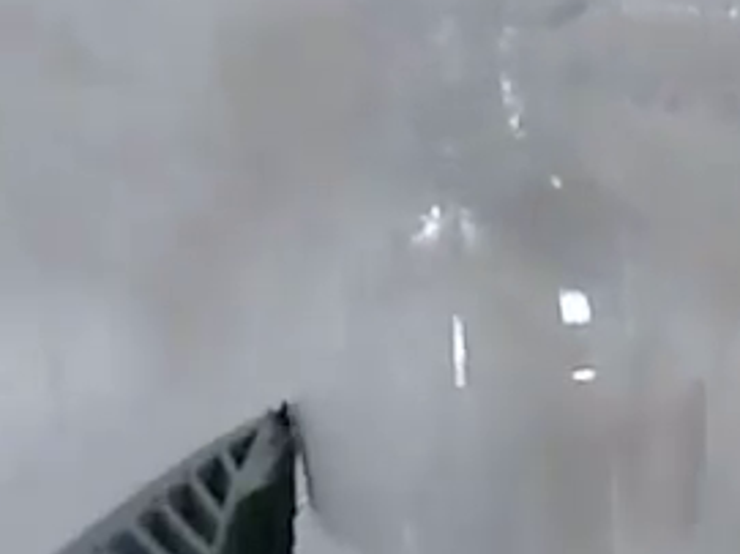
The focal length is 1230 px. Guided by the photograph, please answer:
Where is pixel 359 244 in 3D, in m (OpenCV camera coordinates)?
(-0.001, -0.004, 0.138)

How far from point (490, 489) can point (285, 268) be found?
3.8cm

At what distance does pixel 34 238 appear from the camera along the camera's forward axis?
0.454ft

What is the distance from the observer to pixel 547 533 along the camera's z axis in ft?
0.50

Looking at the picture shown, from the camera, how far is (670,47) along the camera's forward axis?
129 mm

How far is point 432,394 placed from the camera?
14.5 centimetres

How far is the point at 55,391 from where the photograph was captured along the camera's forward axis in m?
0.15

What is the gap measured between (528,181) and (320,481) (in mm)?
45

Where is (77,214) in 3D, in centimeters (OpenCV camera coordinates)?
(-3.2, -0.7, 13.7)

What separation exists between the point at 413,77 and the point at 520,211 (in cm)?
1.9

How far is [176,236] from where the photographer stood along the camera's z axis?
138mm

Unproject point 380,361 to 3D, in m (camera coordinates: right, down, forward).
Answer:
(0.001, 0.010, 0.143)

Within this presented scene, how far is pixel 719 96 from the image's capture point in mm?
131

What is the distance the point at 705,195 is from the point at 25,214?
0.07 metres

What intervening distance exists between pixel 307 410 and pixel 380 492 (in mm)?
14

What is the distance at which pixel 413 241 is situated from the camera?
0.14 m

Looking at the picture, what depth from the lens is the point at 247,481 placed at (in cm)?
11.5

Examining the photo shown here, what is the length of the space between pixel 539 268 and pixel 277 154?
0.03 m
